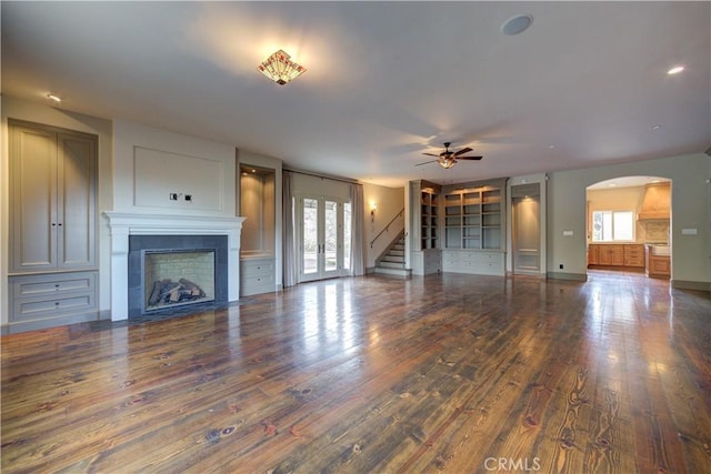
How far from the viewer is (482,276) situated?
29.4ft

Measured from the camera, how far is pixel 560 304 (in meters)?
5.29

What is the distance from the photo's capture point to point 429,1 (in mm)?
2215

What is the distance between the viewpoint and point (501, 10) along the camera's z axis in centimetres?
229

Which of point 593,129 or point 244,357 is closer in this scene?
point 244,357

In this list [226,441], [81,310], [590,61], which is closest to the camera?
[226,441]

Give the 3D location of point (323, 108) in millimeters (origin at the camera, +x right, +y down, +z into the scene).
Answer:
(-431, -1753, 4031)

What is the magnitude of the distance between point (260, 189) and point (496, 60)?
18.1 ft

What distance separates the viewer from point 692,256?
21.8ft

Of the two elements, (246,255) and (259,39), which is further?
(246,255)

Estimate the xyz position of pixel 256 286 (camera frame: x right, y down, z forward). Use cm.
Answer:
(-214, 108, 639)

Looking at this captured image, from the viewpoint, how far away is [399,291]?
21.7ft

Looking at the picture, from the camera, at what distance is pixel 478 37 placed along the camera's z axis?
2602 millimetres

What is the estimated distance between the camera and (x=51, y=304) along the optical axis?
13.6ft

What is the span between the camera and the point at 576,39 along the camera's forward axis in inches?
103

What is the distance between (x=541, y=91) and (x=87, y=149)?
630 centimetres

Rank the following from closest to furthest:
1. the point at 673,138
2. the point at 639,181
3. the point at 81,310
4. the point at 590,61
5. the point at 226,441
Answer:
the point at 226,441
the point at 590,61
the point at 81,310
the point at 673,138
the point at 639,181

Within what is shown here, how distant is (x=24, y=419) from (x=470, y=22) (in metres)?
4.47

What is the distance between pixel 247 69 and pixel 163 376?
3108mm

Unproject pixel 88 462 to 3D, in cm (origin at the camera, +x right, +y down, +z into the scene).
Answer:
(-151, 128, 168)

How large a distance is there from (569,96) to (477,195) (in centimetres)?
646

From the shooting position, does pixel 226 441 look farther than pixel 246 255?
No

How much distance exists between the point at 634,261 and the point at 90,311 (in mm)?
15142
